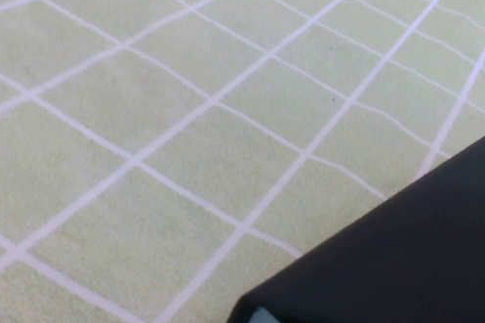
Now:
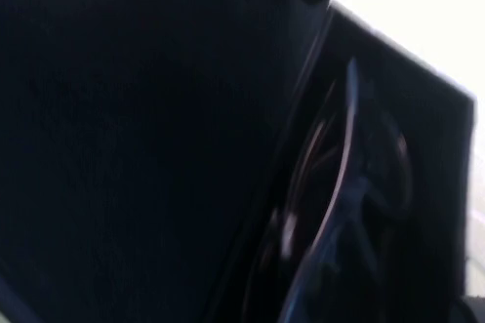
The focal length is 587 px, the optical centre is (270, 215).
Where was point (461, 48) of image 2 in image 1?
out of view
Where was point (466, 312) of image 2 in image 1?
on the gripper
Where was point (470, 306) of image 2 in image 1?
on the gripper
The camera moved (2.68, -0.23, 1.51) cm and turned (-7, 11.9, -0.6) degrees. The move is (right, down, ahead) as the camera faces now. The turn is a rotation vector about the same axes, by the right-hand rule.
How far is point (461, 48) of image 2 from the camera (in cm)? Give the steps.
Same point in image 1: out of view, so can't triangulate
Depth by eye ≈ 34.0 cm
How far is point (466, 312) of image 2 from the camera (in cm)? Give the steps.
Same point in image 1: it moves with the camera, so can't triangulate
Depth by eye ≈ 10.4 cm
